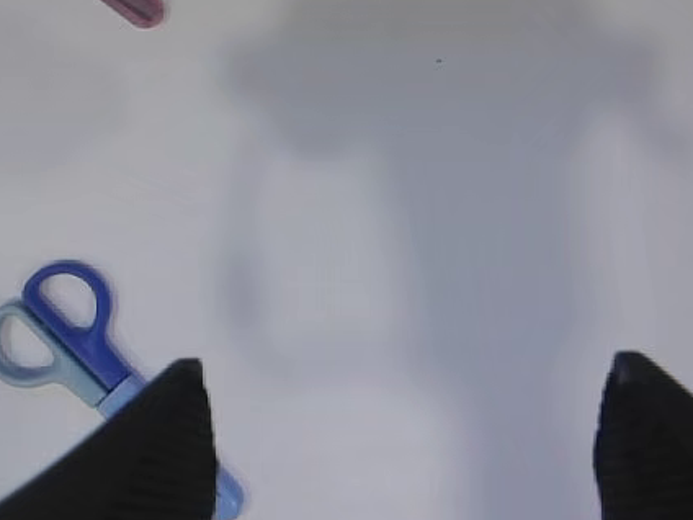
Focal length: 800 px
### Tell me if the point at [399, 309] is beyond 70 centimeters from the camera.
No.

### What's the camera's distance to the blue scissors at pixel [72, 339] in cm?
32.7 centimeters.

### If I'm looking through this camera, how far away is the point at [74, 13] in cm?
32.6 centimeters.

